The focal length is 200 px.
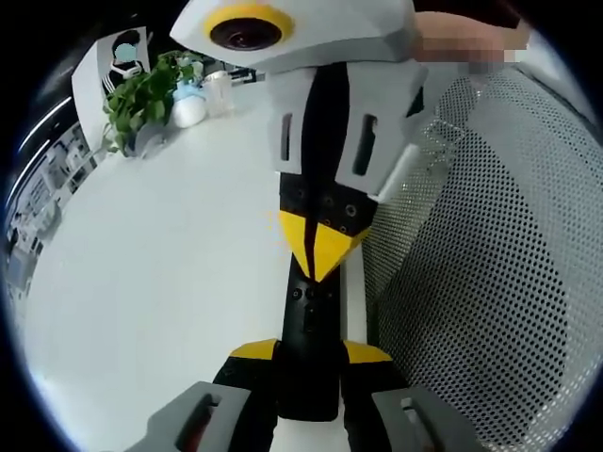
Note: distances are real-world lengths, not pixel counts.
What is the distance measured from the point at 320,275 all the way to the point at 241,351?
73 mm

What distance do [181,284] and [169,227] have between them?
8.8cm

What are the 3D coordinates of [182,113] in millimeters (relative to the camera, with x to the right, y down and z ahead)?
(-374, -371, 392)

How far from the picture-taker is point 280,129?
0.10 m

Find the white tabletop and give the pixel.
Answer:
(160,282)

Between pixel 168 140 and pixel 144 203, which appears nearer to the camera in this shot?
pixel 144 203

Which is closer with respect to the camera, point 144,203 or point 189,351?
point 189,351

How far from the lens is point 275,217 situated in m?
0.20

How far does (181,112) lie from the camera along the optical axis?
0.39 m

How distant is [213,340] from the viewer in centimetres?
12.5

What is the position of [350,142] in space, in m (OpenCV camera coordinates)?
(0.017, -0.042, 0.076)

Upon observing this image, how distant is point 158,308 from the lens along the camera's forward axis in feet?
0.44

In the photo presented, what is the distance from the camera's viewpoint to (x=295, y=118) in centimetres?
8.7

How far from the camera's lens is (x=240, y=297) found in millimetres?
148

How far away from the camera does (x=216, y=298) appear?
0.15m

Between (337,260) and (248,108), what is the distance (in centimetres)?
59.0

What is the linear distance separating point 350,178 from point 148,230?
0.25 m

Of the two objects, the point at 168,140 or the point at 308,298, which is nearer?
the point at 308,298
